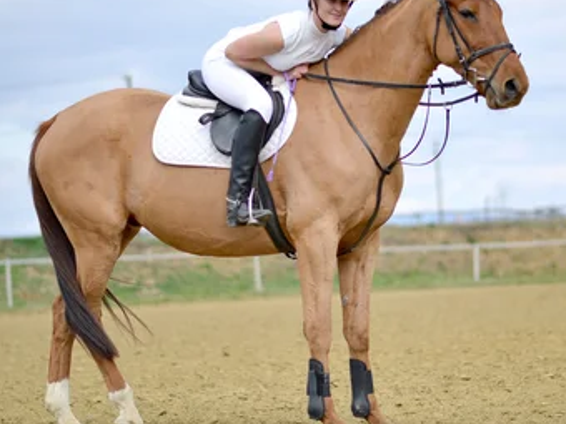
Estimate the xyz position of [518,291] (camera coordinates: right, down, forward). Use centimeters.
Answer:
(533, 181, 2292)

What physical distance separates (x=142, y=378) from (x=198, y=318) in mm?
8057

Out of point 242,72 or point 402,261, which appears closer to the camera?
point 242,72

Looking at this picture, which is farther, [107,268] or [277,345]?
[277,345]

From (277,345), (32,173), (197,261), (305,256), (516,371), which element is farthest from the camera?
(197,261)

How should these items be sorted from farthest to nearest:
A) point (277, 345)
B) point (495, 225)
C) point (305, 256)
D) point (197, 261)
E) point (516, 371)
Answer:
point (495, 225), point (197, 261), point (277, 345), point (516, 371), point (305, 256)

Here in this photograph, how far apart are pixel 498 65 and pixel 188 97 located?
2.36 meters

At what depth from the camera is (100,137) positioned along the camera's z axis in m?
7.81

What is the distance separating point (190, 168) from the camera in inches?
291

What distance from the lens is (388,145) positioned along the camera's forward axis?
7095 mm

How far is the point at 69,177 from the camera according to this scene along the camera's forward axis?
789 centimetres

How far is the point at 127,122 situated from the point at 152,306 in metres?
15.8

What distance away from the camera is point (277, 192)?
712cm

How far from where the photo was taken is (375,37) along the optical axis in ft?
23.6

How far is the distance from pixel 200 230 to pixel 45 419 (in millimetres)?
2565

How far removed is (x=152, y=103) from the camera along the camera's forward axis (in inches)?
309

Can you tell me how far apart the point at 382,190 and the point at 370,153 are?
0.27 metres

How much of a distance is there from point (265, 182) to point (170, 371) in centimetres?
523

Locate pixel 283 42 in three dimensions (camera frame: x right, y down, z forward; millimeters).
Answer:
(6, -1179, 7054)

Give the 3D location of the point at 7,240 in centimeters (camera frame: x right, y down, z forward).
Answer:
(-856, 87, 3211)

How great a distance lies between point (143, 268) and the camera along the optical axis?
29.5 meters

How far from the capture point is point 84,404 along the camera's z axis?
31.5ft
